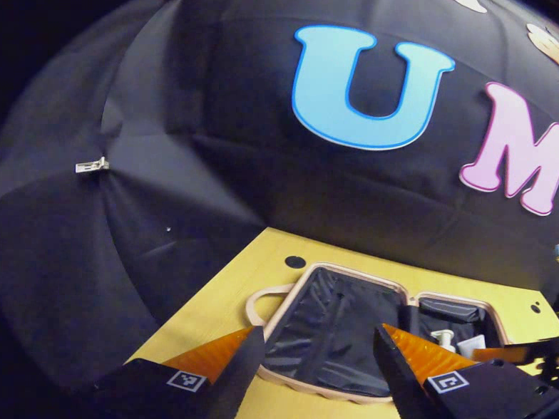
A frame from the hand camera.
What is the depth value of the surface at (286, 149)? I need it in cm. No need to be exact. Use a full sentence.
The range from the camera to the surface at (286, 149) is 49 centimeters.
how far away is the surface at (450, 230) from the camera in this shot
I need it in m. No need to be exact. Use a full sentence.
From the lens, the surface at (450, 230) is about 0.46 meters away.
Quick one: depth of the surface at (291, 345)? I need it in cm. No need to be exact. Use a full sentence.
The depth of the surface at (291, 345) is 30 centimeters.
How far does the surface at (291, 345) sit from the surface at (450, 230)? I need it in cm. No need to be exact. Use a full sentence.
In the real scene, the surface at (450, 230) and the surface at (291, 345) are separated by 48 centimeters, point to point.
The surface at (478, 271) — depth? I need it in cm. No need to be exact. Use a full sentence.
Looking through the camera, the surface at (478, 271) is about 47 centimeters away.
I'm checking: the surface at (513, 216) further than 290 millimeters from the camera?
Yes.
